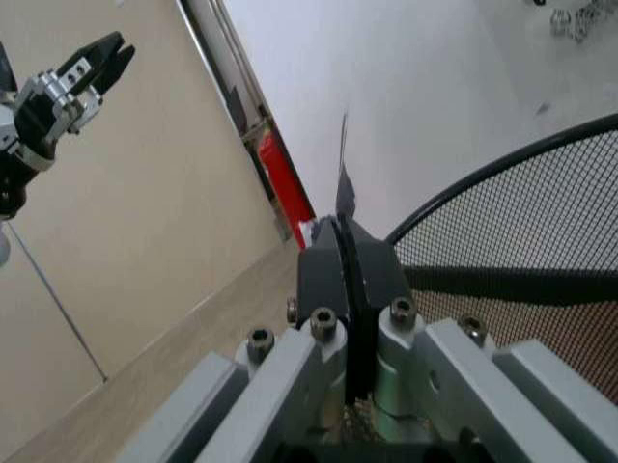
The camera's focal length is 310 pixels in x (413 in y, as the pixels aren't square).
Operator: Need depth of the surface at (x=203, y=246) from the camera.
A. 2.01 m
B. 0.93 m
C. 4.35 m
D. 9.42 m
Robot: A
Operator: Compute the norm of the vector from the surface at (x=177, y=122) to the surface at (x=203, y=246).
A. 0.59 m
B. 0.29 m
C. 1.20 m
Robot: A
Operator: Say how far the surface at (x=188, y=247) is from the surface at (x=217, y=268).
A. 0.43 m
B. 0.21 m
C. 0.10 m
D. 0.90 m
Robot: B
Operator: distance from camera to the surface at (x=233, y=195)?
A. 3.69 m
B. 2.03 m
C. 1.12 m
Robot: B
